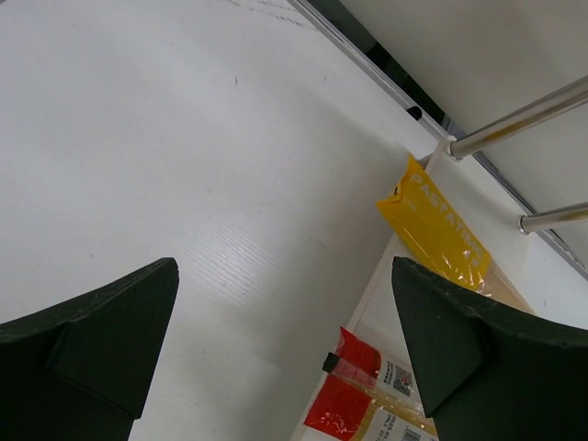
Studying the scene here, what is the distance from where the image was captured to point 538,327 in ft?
0.248

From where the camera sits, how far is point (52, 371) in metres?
0.075

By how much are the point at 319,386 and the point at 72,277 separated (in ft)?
0.783

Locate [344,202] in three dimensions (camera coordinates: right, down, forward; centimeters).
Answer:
(6.3, -3.0, 46.8)

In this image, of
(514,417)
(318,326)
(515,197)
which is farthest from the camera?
(515,197)

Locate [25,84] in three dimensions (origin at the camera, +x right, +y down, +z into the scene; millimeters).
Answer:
(-247, -129, 323)

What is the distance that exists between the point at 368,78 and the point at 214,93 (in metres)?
0.249

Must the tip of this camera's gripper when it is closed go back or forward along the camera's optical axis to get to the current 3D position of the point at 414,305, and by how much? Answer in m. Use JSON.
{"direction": "back", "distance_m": 0.025}

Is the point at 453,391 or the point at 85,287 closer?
the point at 453,391

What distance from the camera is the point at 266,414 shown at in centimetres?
36.6

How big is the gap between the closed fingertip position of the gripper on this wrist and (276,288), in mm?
254

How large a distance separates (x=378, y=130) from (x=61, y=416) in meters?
0.512

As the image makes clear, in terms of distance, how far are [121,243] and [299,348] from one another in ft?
0.705

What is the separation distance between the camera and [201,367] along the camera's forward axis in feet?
1.132

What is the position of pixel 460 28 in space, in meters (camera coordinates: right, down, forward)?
(0.232, -0.279, 0.502)

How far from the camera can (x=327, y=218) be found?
44.9 cm

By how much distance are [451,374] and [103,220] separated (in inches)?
12.83

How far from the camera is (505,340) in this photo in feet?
0.232

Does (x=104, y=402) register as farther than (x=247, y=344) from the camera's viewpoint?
No

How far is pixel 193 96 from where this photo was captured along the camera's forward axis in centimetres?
39.8

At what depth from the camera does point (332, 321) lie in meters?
0.423

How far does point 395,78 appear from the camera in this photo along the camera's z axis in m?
0.583

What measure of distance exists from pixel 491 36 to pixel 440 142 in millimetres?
166

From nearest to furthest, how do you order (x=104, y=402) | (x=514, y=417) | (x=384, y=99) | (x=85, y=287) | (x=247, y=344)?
(x=514, y=417) < (x=104, y=402) < (x=85, y=287) < (x=247, y=344) < (x=384, y=99)

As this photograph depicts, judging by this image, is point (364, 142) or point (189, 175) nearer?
point (189, 175)

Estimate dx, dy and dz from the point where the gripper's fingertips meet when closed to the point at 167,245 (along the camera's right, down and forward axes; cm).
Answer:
(-12.1, 0.4, 20.4)

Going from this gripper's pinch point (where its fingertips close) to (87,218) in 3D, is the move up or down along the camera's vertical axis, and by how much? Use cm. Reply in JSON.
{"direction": "up", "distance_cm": 2.3}
